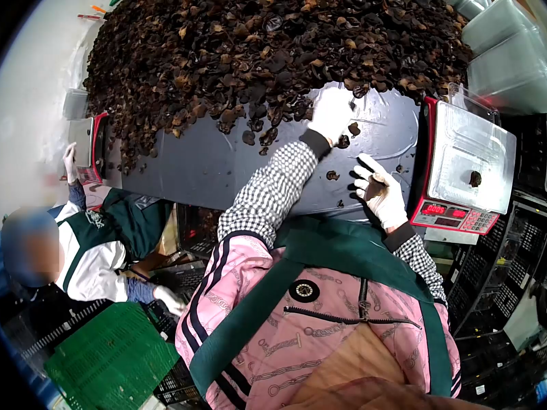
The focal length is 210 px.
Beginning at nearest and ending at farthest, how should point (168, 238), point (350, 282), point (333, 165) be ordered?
point (350, 282), point (333, 165), point (168, 238)

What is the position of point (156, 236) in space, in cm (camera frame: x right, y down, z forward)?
(-54.6, 14.7, 86.2)

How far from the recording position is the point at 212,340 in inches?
6.36

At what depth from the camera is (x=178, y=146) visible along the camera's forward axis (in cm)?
59.6

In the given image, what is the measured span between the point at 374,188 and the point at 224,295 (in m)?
0.377

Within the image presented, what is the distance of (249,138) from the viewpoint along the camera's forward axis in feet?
1.694

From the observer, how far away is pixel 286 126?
1.679 ft

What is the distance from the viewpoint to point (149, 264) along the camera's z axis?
119.1cm

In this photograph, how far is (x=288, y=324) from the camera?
6.58 inches

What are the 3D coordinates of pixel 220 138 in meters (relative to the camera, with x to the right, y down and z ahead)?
(-0.149, -0.183, 0.555)

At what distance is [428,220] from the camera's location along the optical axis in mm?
415

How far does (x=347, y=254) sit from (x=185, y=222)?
0.920m

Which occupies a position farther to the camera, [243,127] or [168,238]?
[168,238]

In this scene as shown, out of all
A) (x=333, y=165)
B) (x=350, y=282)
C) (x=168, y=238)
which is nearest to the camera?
(x=350, y=282)

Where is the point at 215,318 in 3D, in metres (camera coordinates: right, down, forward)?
(-0.058, 0.109, 0.177)

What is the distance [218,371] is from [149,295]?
72.4 centimetres

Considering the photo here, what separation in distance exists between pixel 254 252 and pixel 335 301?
0.138 metres

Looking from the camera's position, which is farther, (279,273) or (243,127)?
(243,127)

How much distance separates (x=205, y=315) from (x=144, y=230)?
792 millimetres

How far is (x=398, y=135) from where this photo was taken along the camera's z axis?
1.427 ft

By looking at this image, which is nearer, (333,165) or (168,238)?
(333,165)

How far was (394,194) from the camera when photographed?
38.0 cm

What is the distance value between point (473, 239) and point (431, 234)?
17.6 centimetres
